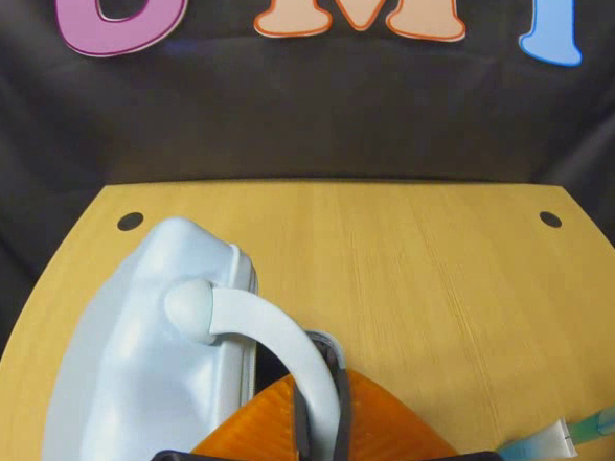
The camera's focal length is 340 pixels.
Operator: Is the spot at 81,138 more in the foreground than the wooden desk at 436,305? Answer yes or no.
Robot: no
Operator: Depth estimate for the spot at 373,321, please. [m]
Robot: ~0.407 m
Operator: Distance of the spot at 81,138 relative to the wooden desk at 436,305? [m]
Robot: ~0.752 m
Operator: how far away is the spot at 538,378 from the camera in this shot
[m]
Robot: ~0.310 m
